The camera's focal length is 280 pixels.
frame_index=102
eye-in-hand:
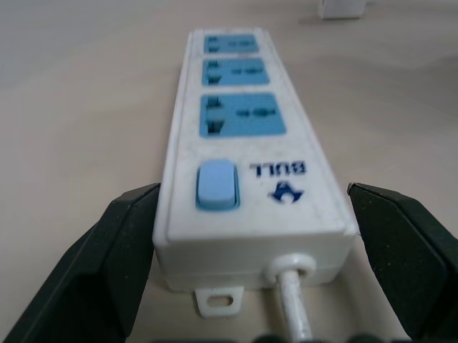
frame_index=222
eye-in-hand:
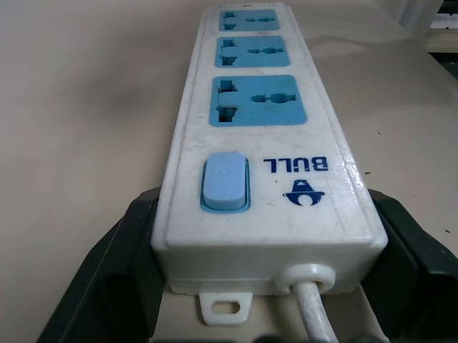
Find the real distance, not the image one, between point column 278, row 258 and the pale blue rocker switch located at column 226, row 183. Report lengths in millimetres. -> 23 mm
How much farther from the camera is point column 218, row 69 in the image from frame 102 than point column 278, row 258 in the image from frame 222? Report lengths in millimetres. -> 84 mm
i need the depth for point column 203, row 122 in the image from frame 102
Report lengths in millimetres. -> 118 mm
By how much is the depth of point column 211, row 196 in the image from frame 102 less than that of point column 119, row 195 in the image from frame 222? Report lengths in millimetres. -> 32 mm
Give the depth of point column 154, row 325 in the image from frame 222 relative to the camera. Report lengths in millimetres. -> 72 mm
